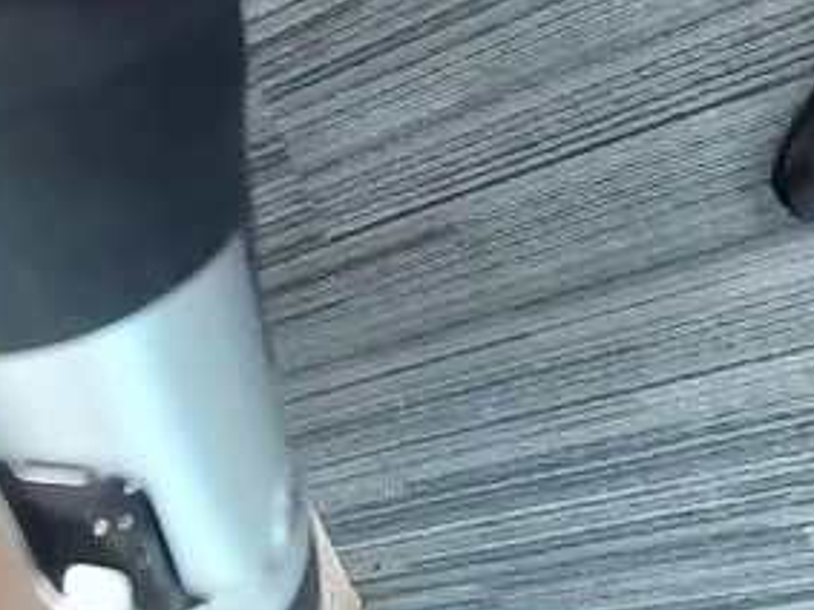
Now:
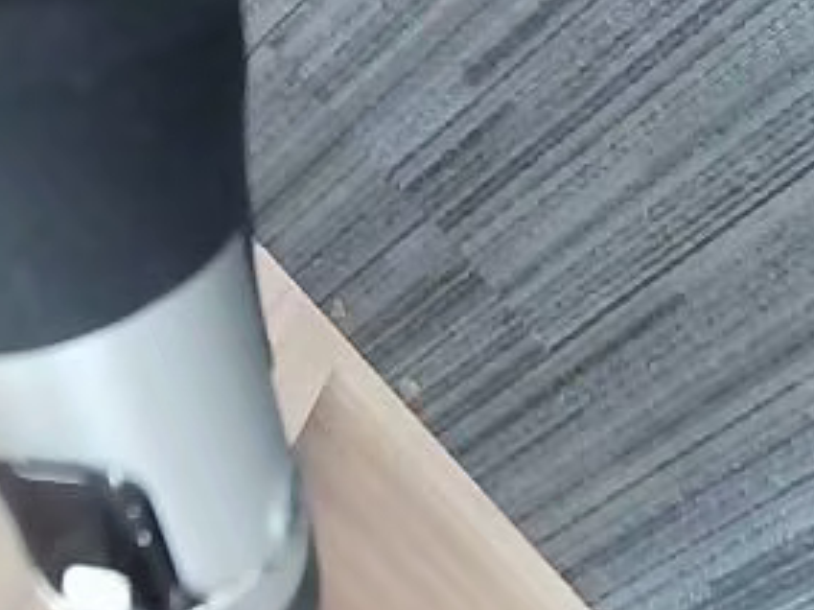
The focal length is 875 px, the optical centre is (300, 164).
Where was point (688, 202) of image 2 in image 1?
[487, 143]
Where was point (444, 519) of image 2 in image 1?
hidden
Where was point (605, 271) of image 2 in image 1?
[397, 183]
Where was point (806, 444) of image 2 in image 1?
[521, 389]
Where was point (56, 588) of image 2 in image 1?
on the gripper
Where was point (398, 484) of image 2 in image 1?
hidden
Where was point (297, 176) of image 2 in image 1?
hidden
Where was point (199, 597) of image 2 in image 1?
on the gripper
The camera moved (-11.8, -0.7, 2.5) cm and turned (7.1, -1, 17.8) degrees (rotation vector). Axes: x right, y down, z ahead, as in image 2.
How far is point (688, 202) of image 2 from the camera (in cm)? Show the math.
Match in image 1: (487, 143)
Lens distortion: small
Corrected for the turn = (487, 143) rotated by (-7.1, 1, -17.8) degrees = (504, 191)
Parallax in x = 504 - 688 = -184 px
Pixels from centre = 504 - 300 = 204 px
Depth = (focal length * move right - pixels from centre * move ahead) / parallax = (875 * (-11.8) - 204 * 2.5) / (-184) = (-10325 - 510) / (-184) = -10835 / (-184) = 58.9 cm
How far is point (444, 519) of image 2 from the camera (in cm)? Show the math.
Match in image 1: hidden, so can't triangulate
Estimated depth ≈ 62.2 cm
